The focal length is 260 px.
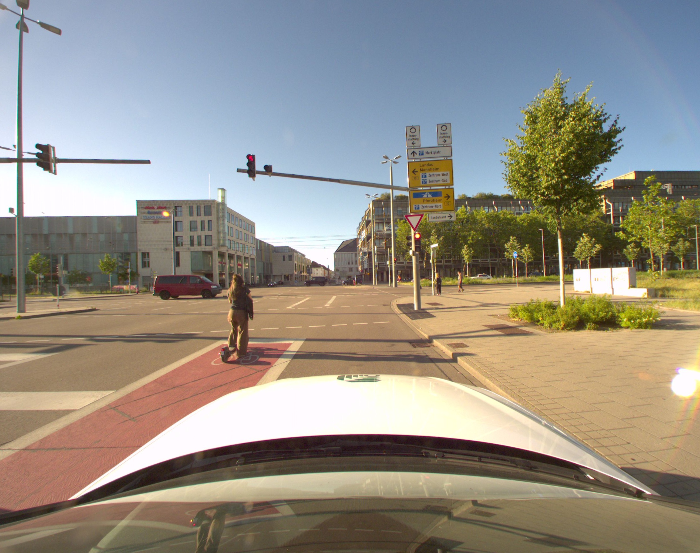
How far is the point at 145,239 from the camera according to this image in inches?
2376

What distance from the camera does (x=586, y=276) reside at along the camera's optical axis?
51.1ft

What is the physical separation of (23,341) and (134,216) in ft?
230

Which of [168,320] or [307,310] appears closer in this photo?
[168,320]

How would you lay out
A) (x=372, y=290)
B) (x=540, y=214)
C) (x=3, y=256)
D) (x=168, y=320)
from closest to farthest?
(x=540, y=214) < (x=168, y=320) < (x=372, y=290) < (x=3, y=256)

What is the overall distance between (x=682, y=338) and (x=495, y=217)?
5648cm

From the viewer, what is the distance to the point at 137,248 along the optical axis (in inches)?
2368

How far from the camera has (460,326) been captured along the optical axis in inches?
283

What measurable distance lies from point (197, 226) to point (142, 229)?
12.1m

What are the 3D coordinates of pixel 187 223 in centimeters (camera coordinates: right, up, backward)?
(-3923, 1182, -6121)

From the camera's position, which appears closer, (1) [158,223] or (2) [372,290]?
(2) [372,290]

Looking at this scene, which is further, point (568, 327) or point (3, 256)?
point (3, 256)

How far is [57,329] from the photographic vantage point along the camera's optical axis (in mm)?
8193

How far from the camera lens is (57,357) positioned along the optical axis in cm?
519

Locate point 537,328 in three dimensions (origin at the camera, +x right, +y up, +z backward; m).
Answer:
(4.47, -1.30, -6.42)

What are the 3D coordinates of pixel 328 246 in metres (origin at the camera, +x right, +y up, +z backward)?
(-3.74, 3.99, -37.17)

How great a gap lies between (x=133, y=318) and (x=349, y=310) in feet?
28.0

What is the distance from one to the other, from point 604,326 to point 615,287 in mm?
10957

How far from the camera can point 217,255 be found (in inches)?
2454

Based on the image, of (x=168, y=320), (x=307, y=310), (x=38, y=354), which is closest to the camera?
(x=38, y=354)

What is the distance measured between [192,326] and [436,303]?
34.4 feet

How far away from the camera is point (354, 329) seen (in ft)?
25.0

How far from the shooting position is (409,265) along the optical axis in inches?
2608
